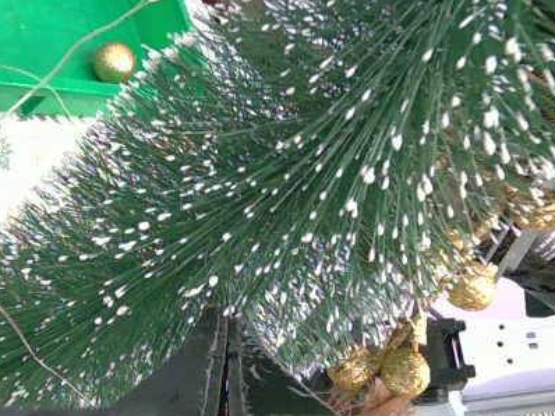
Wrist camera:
Input: quick q: the surface at <168, 397> farther from cam than the surface at <239, 9>? Write 1 for yes and 0 for no.
Output: 0
Input: In this photo, does the surface at <184, 398> lie less than 10cm from the point the shot was taken from? Write 1 for yes and 0 for no.
Output: 1
Input: Please report the distance between the lens and the surface at <81, 64>.
Output: That's 48.2cm.
Input: Kindly provide the distance between the surface at <85, 338> and the surface at <81, 64>.
Output: It's about 38.0cm.
Input: In this picture, how far from the camera is the surface at <85, 127>?
Output: The surface at <85, 127> sits about 46.4cm away.
Input: Tell me the distance from the camera to the surface at <21, 242>.
Output: I'd estimate 17.0cm.
Input: Checking: how far is the surface at <85, 338> from my camera right now?
Output: Close to 16.2cm.
